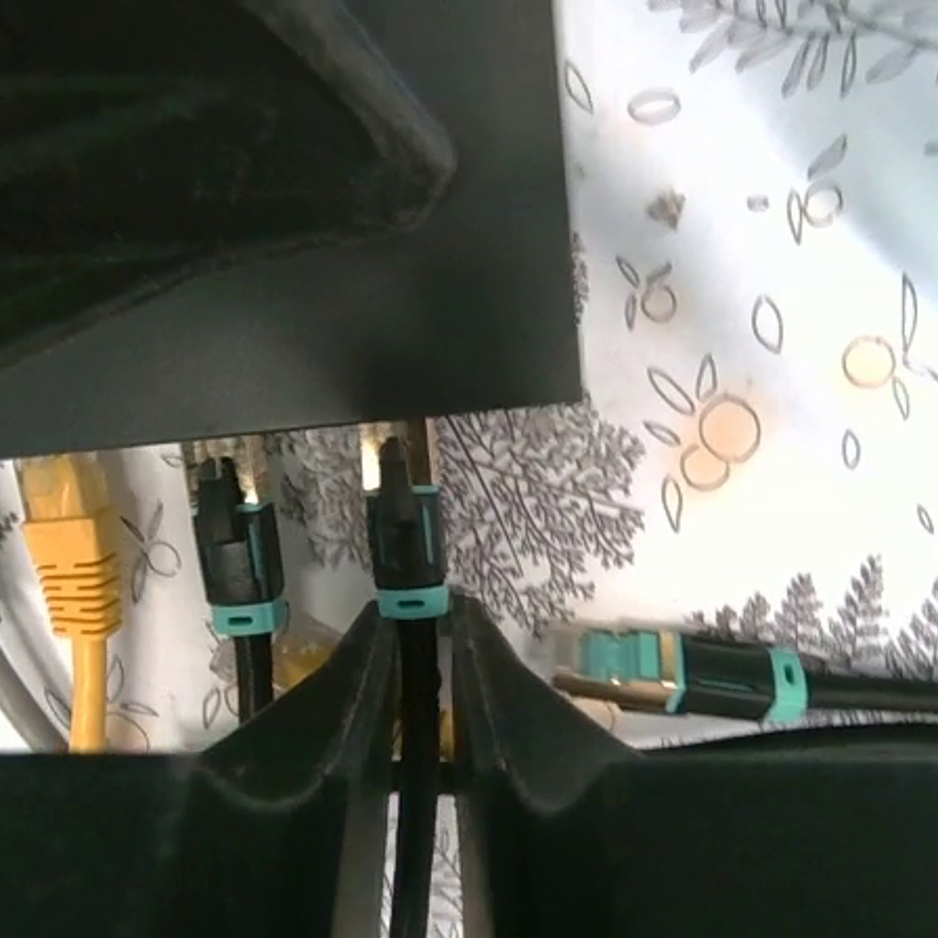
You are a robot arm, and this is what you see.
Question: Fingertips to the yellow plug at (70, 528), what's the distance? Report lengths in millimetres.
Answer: roughly 63 millimetres

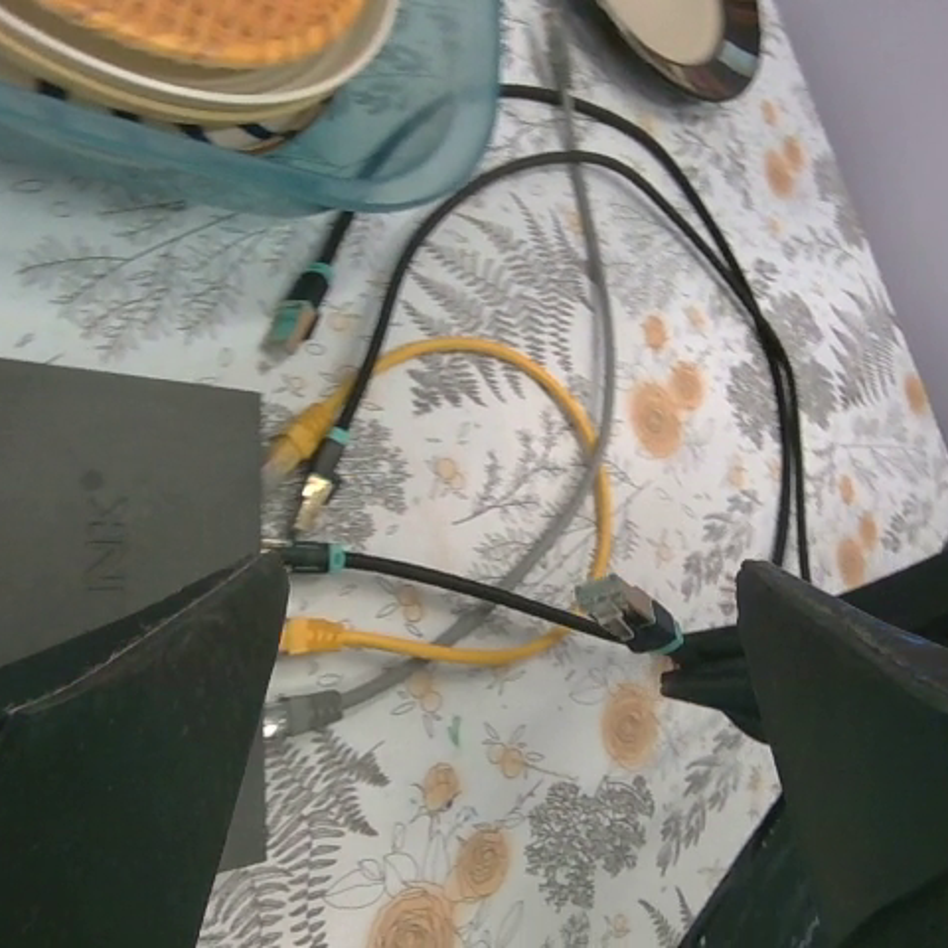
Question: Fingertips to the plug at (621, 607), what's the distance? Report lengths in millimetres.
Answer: roughly 53 millimetres

